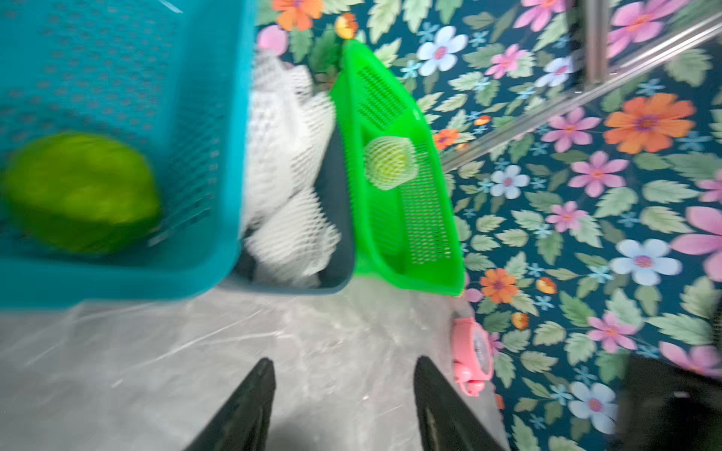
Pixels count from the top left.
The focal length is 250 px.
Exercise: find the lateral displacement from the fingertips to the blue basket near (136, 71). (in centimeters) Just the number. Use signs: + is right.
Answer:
-19.7
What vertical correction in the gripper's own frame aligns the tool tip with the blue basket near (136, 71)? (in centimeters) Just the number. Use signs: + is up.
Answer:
10.4
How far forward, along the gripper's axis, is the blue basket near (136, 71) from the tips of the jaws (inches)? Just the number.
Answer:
8.2
